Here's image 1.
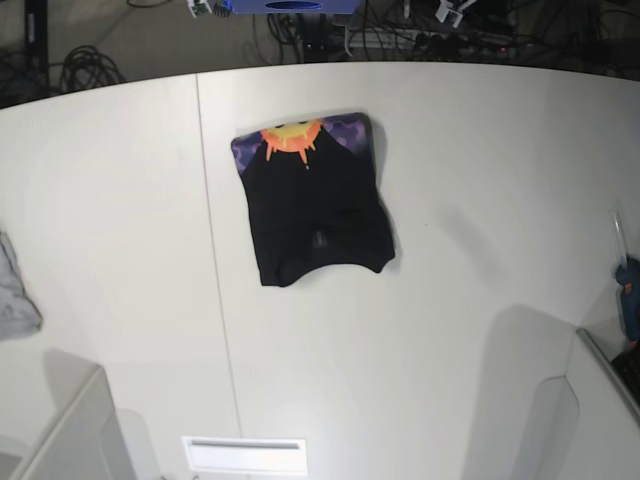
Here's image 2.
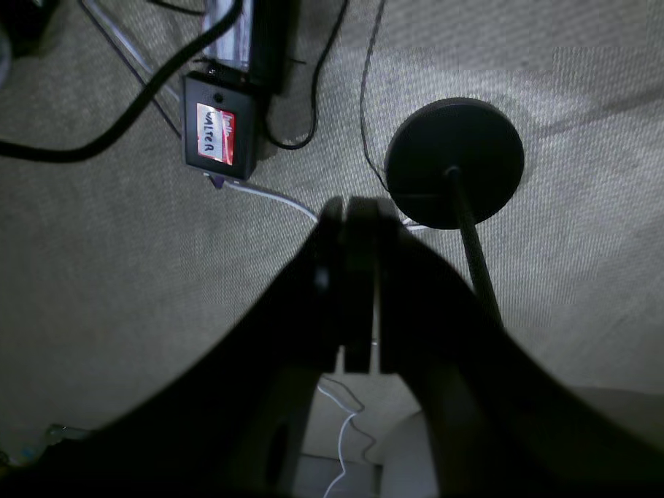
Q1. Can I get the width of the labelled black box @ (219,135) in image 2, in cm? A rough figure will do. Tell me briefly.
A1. About 10 centimetres across.

